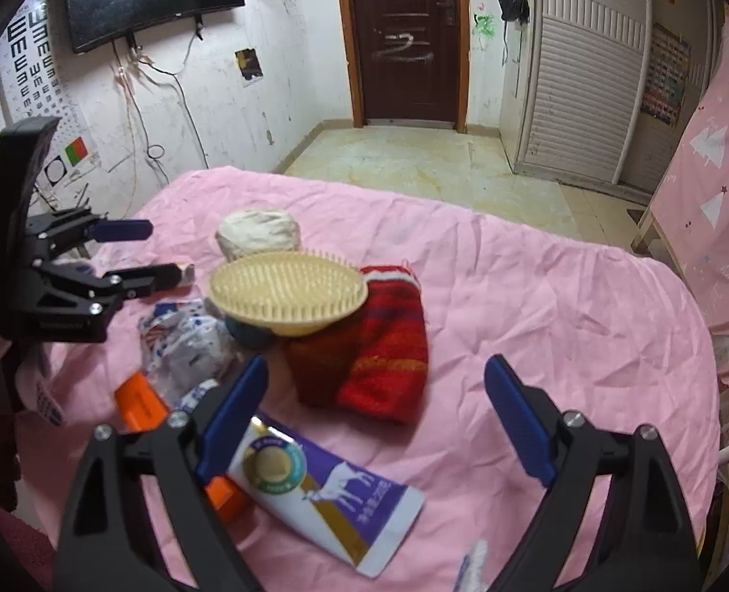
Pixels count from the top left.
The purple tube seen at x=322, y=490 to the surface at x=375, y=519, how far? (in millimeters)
~24 millimeters
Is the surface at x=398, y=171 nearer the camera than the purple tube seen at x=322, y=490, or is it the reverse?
The purple tube seen at x=322, y=490 is closer to the camera.
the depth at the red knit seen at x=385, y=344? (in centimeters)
13.1 centimeters from the camera.
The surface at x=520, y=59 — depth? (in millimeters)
Somewhere near 1099 millimeters.
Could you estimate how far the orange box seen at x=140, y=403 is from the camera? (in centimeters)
It's 11.4 centimeters away.
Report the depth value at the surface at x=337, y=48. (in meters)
1.642 meters from the camera.
